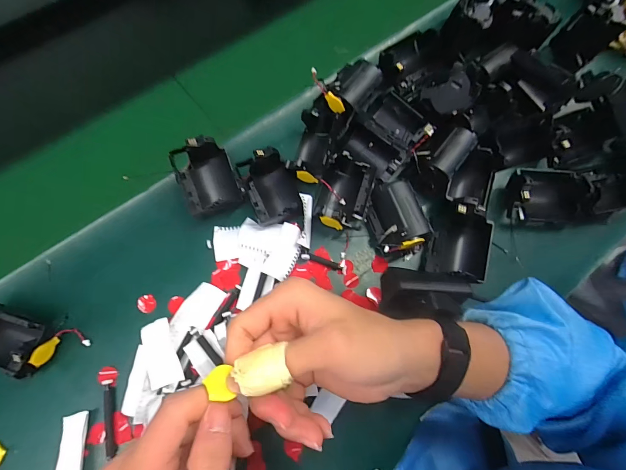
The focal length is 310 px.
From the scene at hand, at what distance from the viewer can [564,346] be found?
242 millimetres

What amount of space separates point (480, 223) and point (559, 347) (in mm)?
125

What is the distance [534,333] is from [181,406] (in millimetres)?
260

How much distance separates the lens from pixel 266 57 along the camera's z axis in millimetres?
405

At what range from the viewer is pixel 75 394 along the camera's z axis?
0.918 feet

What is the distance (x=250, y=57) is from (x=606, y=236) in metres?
0.458

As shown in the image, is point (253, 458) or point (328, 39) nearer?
point (253, 458)

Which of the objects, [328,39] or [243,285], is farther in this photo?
[328,39]

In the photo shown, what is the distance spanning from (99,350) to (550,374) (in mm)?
379

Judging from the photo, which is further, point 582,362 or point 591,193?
point 591,193

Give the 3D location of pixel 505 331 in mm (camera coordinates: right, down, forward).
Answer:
(156, 78, 253)

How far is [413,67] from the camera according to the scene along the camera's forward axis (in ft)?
1.294

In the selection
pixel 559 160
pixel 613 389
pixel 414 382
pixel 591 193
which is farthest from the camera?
pixel 559 160

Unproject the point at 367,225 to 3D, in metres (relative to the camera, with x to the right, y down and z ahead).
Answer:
(0.059, -0.010, 0.339)

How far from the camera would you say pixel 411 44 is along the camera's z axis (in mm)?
399

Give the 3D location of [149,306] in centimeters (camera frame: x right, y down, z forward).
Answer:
(-16.0, 7.0, 30.6)

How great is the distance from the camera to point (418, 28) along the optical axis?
1.264 ft

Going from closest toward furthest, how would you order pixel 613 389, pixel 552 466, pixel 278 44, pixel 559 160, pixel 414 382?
1. pixel 414 382
2. pixel 613 389
3. pixel 552 466
4. pixel 559 160
5. pixel 278 44

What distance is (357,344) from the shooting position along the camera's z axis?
182 mm

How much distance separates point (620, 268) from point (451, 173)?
49.2 cm

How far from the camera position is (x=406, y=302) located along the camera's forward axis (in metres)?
0.250

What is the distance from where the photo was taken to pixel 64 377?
283 mm
